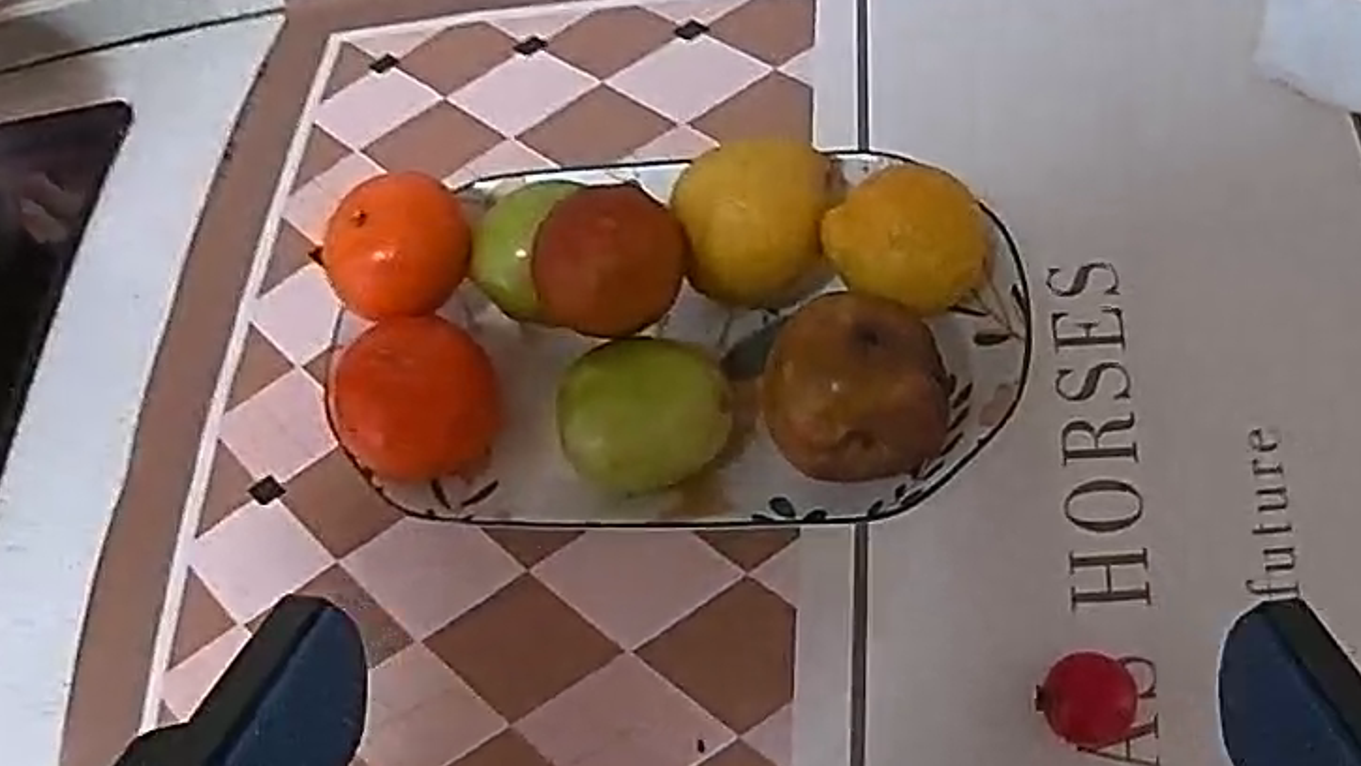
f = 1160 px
1. Working up from the photo's lower edge, would the dark red fruit @ (x=607, y=258) be met sooner than the brown pear @ (x=851, y=383)?
No
2. Which way, rightward or leftward in the camera's view, must the dark red fruit @ (x=607, y=258) be slid to knock into the brown pear @ (x=851, y=383)?
Rightward
3. Which direction would be a mistaken instruction for sliding from the dark red fruit @ (x=607, y=258) over to the brown pear @ (x=851, y=383) in this image, right or left?
Left
